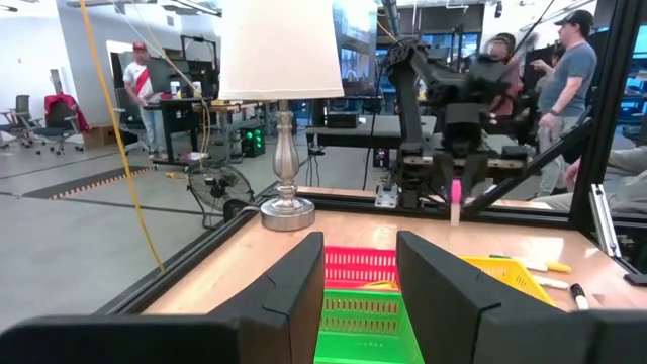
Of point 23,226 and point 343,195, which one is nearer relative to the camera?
point 343,195

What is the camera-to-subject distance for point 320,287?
95mm

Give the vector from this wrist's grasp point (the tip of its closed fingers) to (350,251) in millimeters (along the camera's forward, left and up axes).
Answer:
(421, -29, -88)

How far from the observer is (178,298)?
526mm

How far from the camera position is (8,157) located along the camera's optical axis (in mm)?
5009

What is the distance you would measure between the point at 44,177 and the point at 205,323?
5656mm

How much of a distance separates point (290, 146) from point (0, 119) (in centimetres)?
607.8

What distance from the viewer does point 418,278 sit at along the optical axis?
0.086 metres

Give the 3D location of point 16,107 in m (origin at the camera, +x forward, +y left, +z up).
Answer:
(4.753, 4.540, 1.139)

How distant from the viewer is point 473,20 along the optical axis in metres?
4.669

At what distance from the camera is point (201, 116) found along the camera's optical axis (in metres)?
4.472

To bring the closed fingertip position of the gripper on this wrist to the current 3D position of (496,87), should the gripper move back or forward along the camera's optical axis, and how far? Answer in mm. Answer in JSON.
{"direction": "forward", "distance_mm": 396}

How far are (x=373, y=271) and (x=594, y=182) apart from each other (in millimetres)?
560

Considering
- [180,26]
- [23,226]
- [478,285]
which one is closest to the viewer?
[478,285]

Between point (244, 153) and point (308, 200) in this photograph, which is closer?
point (308, 200)

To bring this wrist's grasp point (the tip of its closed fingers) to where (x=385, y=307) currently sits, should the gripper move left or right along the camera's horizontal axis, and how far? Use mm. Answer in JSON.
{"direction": "right", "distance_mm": 63}

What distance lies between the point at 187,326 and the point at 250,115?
5268 millimetres

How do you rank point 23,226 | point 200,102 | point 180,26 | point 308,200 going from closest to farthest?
point 308,200
point 23,226
point 200,102
point 180,26

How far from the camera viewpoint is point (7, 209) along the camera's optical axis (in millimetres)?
3275

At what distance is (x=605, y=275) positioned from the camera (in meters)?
0.575

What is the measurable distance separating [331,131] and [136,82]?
3.684 m

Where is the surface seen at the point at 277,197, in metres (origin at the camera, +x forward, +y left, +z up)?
(0.957, 0.142, -0.036)

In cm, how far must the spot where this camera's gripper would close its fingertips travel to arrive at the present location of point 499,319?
5.8

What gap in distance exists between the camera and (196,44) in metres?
5.235

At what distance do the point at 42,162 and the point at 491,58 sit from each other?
6318 millimetres

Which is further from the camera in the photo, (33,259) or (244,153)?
(244,153)

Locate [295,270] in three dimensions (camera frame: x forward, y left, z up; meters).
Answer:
(0.077, 0.007, -0.020)
